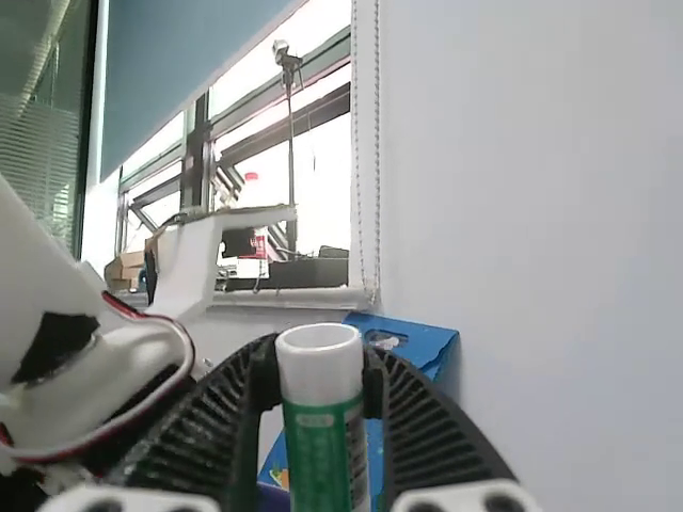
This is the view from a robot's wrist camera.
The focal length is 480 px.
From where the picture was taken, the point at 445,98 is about 23.9 in away.
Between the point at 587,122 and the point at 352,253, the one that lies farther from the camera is the point at 352,253.
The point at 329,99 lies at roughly 39.4 in from the camera.
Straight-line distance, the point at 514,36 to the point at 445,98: 4.1 in.
